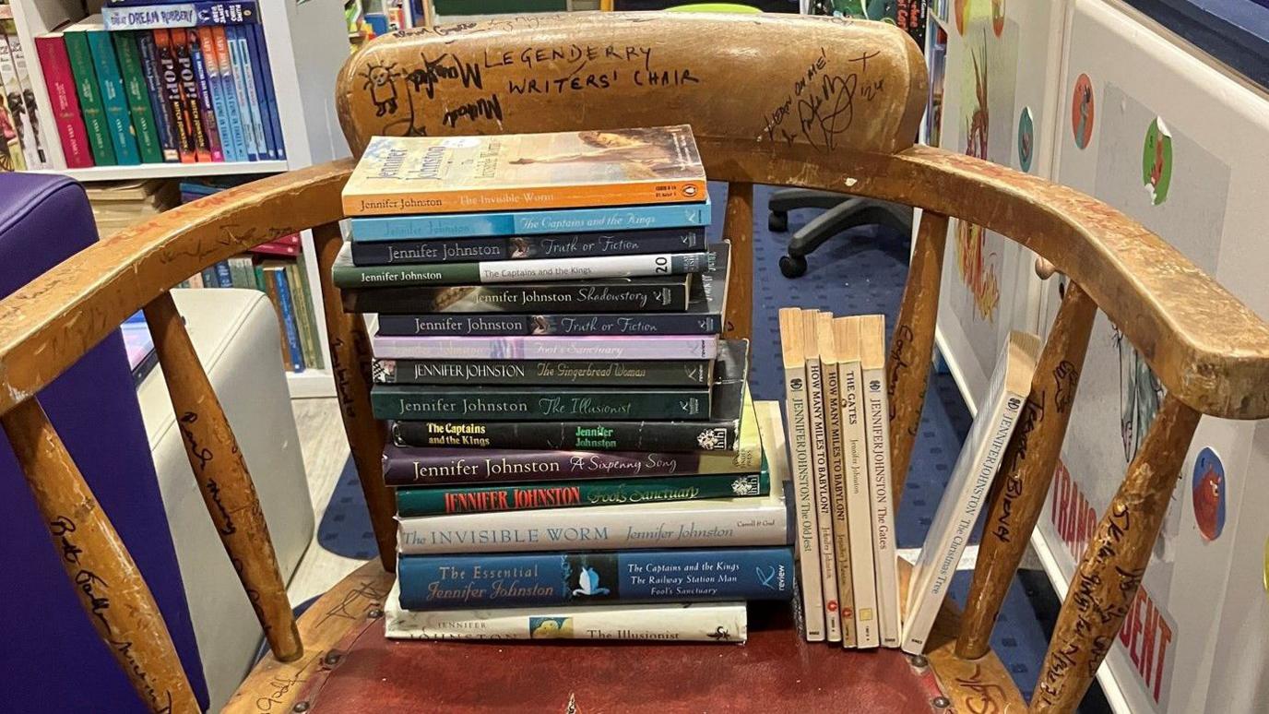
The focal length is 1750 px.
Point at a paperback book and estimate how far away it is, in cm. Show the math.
Pixel: (526, 171)
Edges: (348, 181), (701, 165)
Size in pixels = √((701 − 348)² + (181 − 165)²) = 353 px
Real size ≈ 19.6 cm
Distance from the camera = focal length × real size / size in pixels = 1750 × 19.6 / 353 = 97.2 cm
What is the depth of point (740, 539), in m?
1.00
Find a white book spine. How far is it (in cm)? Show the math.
Pixel: (599, 528)
Edges: (397, 535), (786, 519)
Size in pixels = √((786 − 397)² + (535 − 519)²) = 389 px
Real size ≈ 22.2 cm
Distance from the camera = focal length × real size / size in pixels = 1750 × 22.2 / 389 = 99.9 cm
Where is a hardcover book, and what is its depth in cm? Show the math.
Pixel: (591, 578)
Edges: (401, 582), (789, 571)
Size in pixels = √((789 − 401)² + (582 − 571)²) = 388 px
Real size ≈ 22.3 cm
Distance from the camera = focal length × real size / size in pixels = 1750 × 22.3 / 388 = 100.6 cm
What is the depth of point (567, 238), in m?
0.96
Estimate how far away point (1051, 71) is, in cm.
129.5
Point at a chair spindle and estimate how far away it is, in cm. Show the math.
Pixel: (1025, 468)
Edges: (967, 656), (1084, 292)
Size in pixels = √((1084 − 967)² + (656 − 292)²) = 382 px
Real size ≈ 20.8 cm
Distance from the camera = focal length × real size / size in pixels = 1750 × 20.8 / 382 = 95.3 cm
